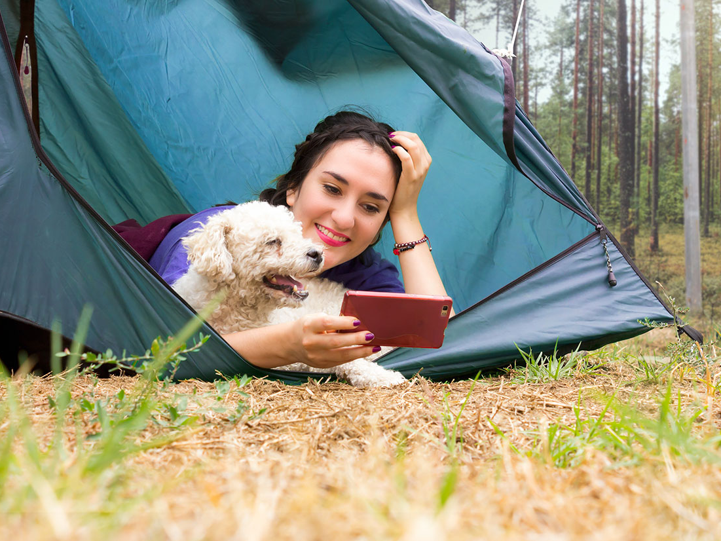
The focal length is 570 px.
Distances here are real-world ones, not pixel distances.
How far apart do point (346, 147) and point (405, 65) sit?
0.95 metres

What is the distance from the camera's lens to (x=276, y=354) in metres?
1.99

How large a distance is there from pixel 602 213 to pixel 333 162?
316 cm

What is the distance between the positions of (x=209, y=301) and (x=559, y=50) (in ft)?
12.7

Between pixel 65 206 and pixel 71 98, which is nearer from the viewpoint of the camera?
pixel 65 206

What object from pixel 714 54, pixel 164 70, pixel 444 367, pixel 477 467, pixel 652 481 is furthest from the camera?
pixel 714 54

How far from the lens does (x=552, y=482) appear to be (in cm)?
92

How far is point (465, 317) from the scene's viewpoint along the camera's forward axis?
227cm

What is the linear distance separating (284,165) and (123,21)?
3.82 ft

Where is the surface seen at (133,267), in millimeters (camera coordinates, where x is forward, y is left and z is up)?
(1871, 743, 10)

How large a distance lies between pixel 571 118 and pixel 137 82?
3383 millimetres

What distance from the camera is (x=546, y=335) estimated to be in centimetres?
230

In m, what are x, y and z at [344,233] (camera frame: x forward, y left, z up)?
(2.44, 0.07, 0.16)

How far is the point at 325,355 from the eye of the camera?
1871mm

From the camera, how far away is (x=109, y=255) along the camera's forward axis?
6.14ft

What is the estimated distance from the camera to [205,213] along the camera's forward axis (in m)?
2.70

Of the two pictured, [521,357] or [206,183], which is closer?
[521,357]

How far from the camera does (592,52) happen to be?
463 centimetres

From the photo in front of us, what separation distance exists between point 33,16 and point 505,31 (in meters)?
3.30

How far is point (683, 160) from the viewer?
442cm

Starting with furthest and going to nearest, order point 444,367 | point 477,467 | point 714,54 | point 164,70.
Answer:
point 714,54 > point 164,70 > point 444,367 > point 477,467

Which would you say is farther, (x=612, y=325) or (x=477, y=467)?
(x=612, y=325)

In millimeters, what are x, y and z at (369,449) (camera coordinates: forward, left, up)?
(1197, -18, -377)
